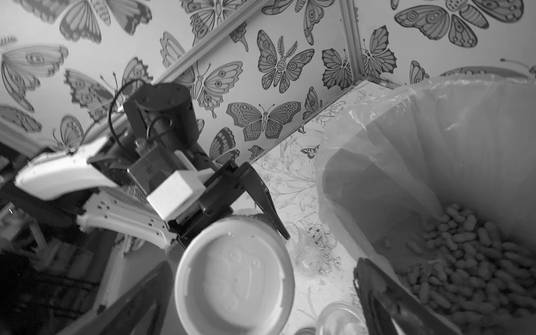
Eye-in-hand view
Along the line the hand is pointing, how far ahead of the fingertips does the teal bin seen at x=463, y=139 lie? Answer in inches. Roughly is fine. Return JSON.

{"estimate_in": 7}

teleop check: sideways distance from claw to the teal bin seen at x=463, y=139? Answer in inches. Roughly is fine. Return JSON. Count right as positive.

{"right_in": 10}

